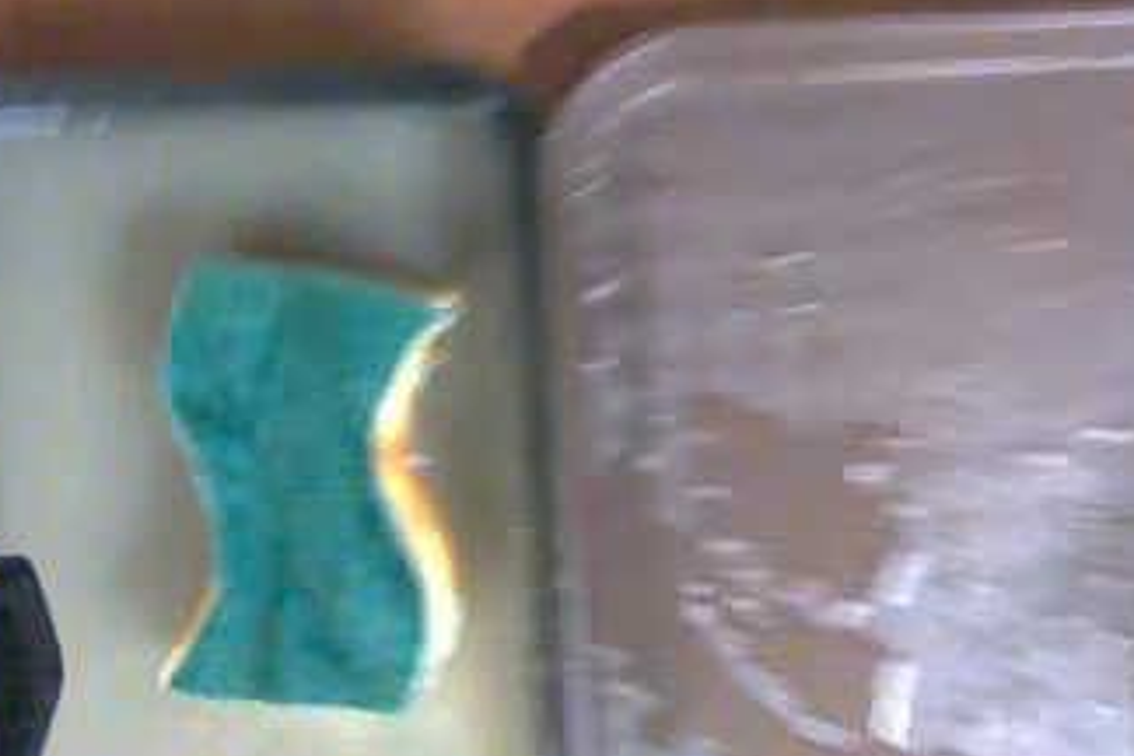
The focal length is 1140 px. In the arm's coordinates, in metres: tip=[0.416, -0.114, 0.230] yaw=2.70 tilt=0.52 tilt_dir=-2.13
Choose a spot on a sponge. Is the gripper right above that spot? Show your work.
Sponge: pixel (327, 617)
Going straight down, the gripper lands at: (565, 377)
Offset right in the image ≈ -0.062 m
Offset up in the image ≈ -0.060 m
Image right, in the arm's axes = (cos(yaw), sin(yaw)) = (cos(2.70), sin(2.70)) = (-0.904, 0.427)
Image up, in the arm's axes = (-sin(yaw), cos(yaw)) = (-0.427, -0.904)
Move = offset right × image right + offset up × image up = -0.062 × (-0.904, 0.427) + (-0.060) × (-0.427, -0.904) = (0.082, 0.028) m
New position = tip + move = (0.416, -0.114) + (0.082, 0.028) = (0.498, -0.086) m
Distance to move = √(0.082² + 0.028²) = 0.087 m
Lined up (within 0.02 m)? 0.087 ≥ 0.02, so no
